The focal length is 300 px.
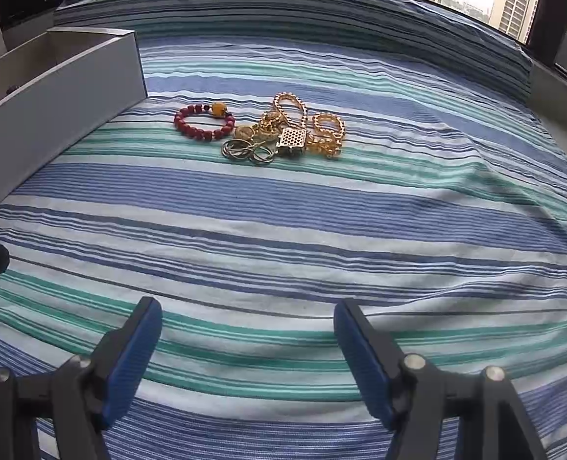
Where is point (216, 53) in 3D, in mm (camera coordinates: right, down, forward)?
(-112, -312, 455)

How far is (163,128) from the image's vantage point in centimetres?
31.3

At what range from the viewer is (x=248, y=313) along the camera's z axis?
0.655 feet

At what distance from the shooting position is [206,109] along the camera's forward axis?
0.335m

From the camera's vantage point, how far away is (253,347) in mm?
183

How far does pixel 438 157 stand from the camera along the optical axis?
33.0 centimetres

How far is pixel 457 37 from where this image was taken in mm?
482

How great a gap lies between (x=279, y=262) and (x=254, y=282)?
0.082ft

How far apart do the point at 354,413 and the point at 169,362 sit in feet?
0.408

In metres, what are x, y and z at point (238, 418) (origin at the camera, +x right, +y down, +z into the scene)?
(-0.024, 0.115, 0.156)

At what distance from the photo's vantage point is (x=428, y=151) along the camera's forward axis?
332 millimetres

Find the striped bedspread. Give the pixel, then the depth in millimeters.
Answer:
[300,224], 248 millimeters

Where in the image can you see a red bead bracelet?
(203, 121)

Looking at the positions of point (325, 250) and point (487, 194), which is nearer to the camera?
point (325, 250)

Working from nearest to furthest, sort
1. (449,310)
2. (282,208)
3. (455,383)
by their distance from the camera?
(455,383), (449,310), (282,208)

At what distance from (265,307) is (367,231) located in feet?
0.358

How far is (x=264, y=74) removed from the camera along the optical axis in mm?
409

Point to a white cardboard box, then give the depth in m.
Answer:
(7, 131), 0.198 m

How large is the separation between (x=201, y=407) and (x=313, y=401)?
6.9cm
